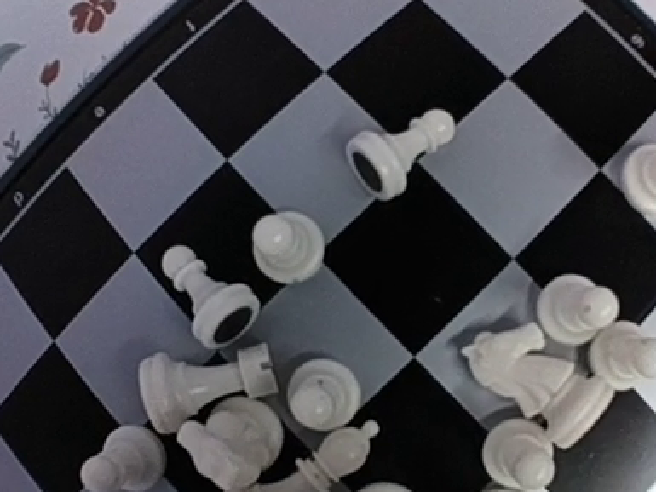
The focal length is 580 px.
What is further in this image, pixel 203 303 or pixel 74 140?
pixel 74 140

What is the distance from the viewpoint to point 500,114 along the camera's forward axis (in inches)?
5.18

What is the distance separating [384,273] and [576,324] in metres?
0.044

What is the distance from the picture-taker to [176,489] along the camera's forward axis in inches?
5.01

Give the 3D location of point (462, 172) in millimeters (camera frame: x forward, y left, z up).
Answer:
(130, -31, 17)

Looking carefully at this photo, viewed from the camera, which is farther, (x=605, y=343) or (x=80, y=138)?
(x=80, y=138)

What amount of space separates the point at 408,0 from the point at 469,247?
0.065 m

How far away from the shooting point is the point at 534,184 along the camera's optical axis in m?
0.128

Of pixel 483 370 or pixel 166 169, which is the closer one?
pixel 483 370

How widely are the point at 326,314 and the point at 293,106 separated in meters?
0.050

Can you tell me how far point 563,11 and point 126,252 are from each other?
12.6cm

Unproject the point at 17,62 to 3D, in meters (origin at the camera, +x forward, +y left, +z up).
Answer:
(0.167, 0.102, 0.060)

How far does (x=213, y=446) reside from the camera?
100 mm

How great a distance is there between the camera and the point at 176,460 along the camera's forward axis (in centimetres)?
12.8

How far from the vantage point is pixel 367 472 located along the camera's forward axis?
4.86 inches

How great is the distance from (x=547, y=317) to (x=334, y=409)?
50 mm

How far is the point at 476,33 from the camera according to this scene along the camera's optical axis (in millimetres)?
135

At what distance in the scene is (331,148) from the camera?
13.4 cm

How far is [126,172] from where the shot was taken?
0.139m

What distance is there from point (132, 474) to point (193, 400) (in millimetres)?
25

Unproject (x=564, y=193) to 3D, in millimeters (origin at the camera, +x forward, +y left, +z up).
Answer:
(127, -55, 13)
